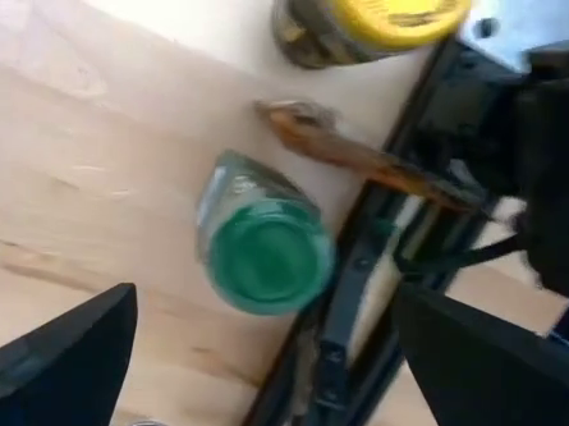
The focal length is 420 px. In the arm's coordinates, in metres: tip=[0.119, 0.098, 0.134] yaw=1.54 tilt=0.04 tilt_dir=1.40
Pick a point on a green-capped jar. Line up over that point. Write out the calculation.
Green-capped jar: pixel (265, 251)
Where the gripper would land: (262, 247)
Offset right in the picture ≈ 0.001 m
Offset up in the picture ≈ -0.002 m
Picture right, in the arm's axes = (cos(yaw), sin(yaw)) = (cos(1.54), sin(1.54)) = (0.031, 1.000)
Picture up, in the arm's axes = (-sin(yaw), cos(yaw)) = (-1.000, 0.031)
Move = offset right * picture right + offset up * picture up = 0.001 * (0.031, 1.000) + (-0.002) * (-1.000, 0.031) = (0.002, 0.001) m
New position = tip + move = (0.119, 0.098) + (0.002, 0.001) = (0.121, 0.099) m
Length of the move = sqrt(0.002^2 + 0.001^2) = 0.002 m
Lined up before the move (within 0.02 m)? 0.002 < 0.02, so yes
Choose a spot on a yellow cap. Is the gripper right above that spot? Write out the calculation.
Yellow cap: pixel (370, 19)
Where the gripper would land: (262, 247)
Offset right in the picture ≈ 0.031 m
Offset up in the picture ≈ 0.071 m
Picture right, in the arm's axes = (cos(yaw), sin(yaw)) = (cos(1.54), sin(1.54)) = (0.031, 1.000)
Picture up, in the arm's axes = (-sin(yaw), cos(yaw)) = (-1.000, 0.031)
Move = offset right * picture right + offset up * picture up = 0.031 * (0.031, 1.000) + 0.071 * (-1.000, 0.031) = (-0.070, 0.033) m
New position = tip + move = (0.119, 0.098) + (-0.070, 0.033) = (0.049, 0.131) m
Length of the move = sqrt((-0.070)^2 + 0.033^2) = 0.077 m
Lined up (within 0.02 m)? 0.077 >= 0.02, so no
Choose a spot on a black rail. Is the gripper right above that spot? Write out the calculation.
Black rail: pixel (350, 306)
Where the gripper would land: (262, 247)
Offset right in the picture ≈ 0.059 m
Offset up in the picture ≈ -0.069 m
Picture right, in the arm's axes = (cos(yaw), sin(yaw)) = (cos(1.54), sin(1.54)) = (0.031, 1.000)
Picture up, in the arm's axes = (-sin(yaw), cos(yaw)) = (-1.000, 0.031)
Move = offset right * picture right + offset up * picture up = 0.059 * (0.031, 1.000) + (-0.069) * (-1.000, 0.031) = (0.071, 0.057) m
New position = tip + move = (0.119, 0.098) + (0.071, 0.057) = (0.190, 0.155) m
Length of the move = sqrt(0.071^2 + 0.057^2) = 0.091 m
Lined up (within 0.02 m)? 0.091 >= 0.02, so no
